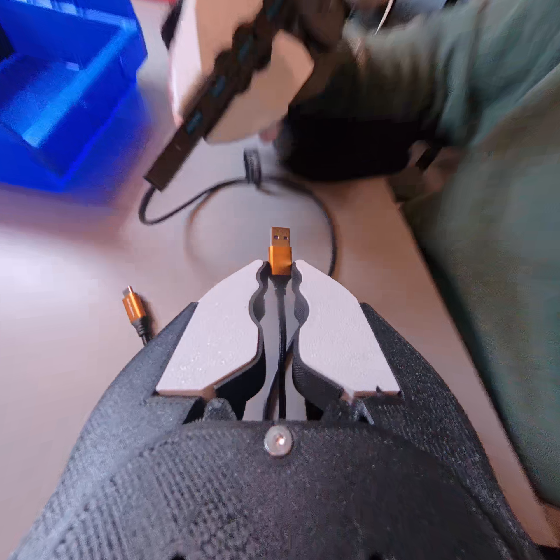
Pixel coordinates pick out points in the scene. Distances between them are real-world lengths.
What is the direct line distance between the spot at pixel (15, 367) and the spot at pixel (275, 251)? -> About 7.0 inches
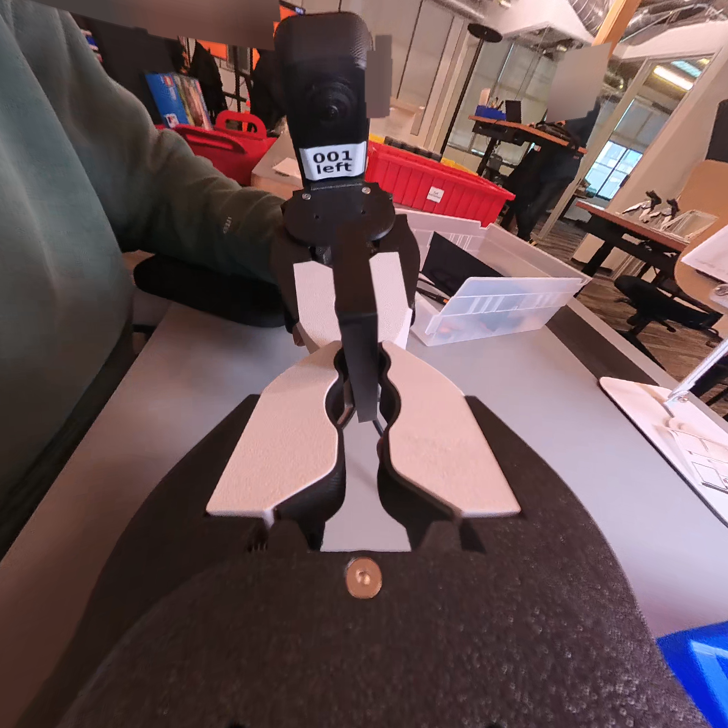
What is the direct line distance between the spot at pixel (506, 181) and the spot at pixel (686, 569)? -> About 163.2 inches
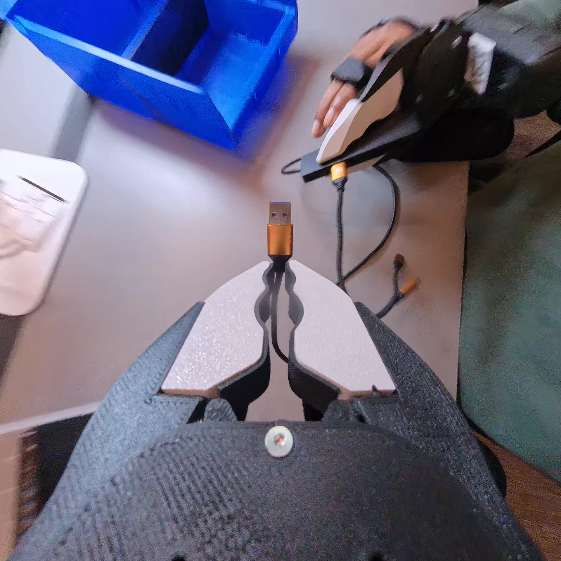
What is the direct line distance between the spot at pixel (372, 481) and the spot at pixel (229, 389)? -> About 1.5 inches
